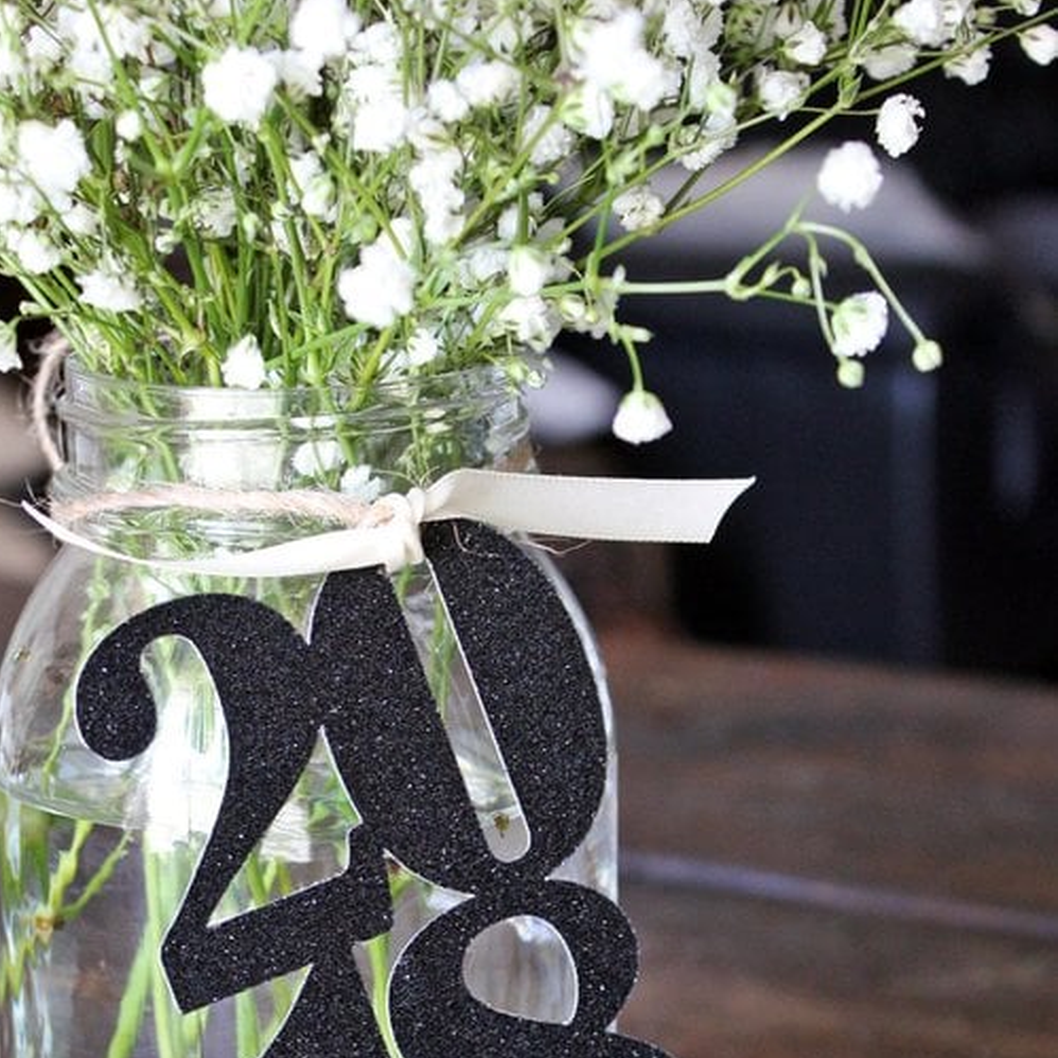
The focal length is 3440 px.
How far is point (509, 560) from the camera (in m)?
0.501
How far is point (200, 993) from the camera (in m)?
0.489
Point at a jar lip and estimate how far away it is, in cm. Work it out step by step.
Pixel: (280, 403)
Edges: (56, 403), (539, 378)
Apparent size = sqrt((539 - 56)**2 + (403 - 378)**2) = 484 px
Physical size ~ 6.8 cm
Distance = focal length * physical size / apparent size = 3440 * 6.8 / 484 = 48.3 cm
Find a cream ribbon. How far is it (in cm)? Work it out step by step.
Pixel: (408, 514)
Edges: (45, 526), (751, 482)
Apparent size = sqrt((751 - 45)**2 + (526 - 482)**2) = 707 px
Physical size ~ 10.2 cm
Distance = focal length * physical size / apparent size = 3440 * 10.2 / 707 = 49.6 cm
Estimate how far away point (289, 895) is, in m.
0.492
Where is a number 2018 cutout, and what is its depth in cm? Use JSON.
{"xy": [427, 974], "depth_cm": 49.3}
